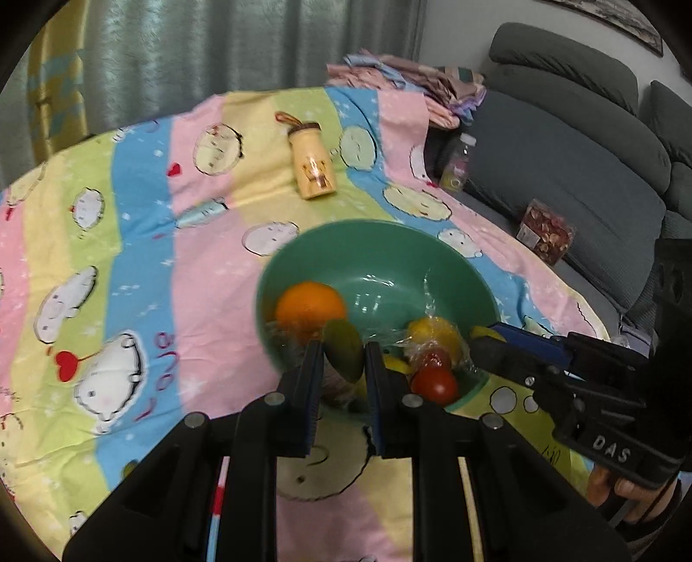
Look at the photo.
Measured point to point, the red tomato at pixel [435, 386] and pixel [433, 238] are 16.2 cm apart.
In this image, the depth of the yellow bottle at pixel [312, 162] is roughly 42.8 cm.
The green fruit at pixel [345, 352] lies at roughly 11.5 cm from the camera.
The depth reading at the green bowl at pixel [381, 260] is 30.0 cm.
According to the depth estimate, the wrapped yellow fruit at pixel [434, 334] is 21.1 cm from the camera.
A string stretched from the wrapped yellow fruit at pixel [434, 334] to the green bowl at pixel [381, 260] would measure 11.8 cm.
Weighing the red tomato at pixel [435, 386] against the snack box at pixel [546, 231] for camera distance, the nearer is the red tomato.
